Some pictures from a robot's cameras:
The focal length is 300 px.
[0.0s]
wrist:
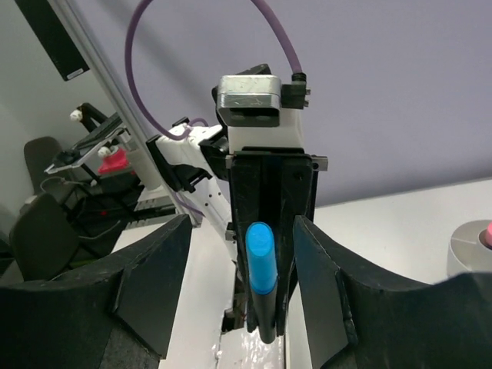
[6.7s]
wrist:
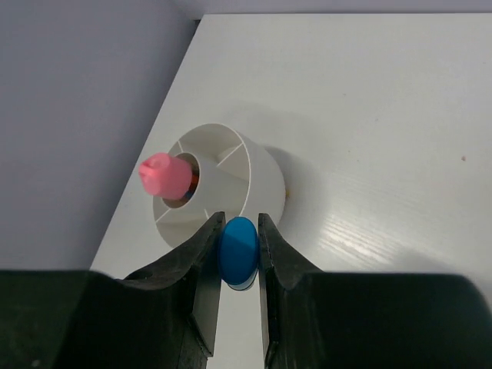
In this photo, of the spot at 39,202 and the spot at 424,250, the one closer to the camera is the spot at 424,250.
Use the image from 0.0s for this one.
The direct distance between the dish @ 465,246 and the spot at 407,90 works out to 38 centimetres.
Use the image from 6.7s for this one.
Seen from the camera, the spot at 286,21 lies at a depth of 45 centimetres.
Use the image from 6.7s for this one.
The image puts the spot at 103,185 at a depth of 60 centimetres.
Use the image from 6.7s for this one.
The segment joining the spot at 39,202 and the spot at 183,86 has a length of 33 centimetres.
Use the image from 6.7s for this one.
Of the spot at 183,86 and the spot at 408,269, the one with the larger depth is the spot at 183,86.
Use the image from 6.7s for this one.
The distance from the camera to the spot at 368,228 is 31 centimetres.
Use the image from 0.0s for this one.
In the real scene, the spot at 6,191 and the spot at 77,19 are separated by 233 centimetres, point to point.
